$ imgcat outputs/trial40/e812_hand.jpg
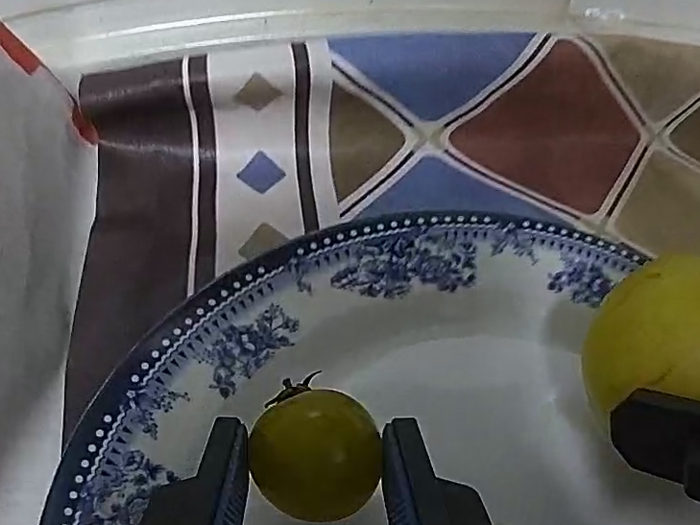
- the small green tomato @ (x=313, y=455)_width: 2.9 cm
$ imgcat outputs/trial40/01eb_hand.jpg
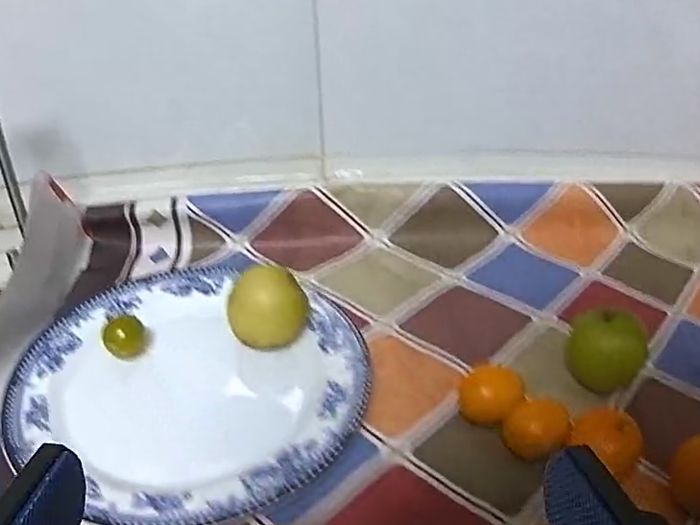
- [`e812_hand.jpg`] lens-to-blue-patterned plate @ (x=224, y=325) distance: 15.9 cm
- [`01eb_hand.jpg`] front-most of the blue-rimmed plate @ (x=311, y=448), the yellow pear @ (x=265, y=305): The blue-rimmed plate
